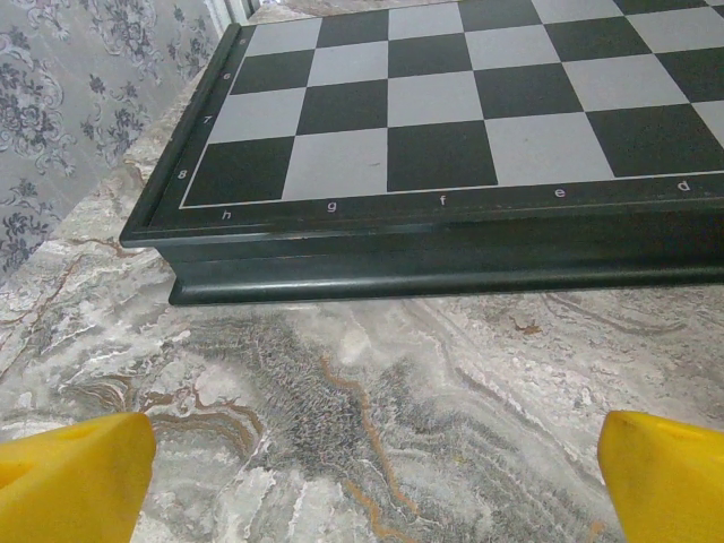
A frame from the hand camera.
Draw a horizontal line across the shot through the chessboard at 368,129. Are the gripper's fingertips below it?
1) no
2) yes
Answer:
2
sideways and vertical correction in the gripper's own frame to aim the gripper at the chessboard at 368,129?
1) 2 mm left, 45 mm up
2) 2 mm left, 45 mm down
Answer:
1
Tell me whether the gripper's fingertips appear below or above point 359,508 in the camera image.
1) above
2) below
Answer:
1
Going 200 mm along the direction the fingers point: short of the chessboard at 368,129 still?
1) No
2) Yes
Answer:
1
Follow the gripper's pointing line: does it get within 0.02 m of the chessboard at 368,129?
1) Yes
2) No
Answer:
2
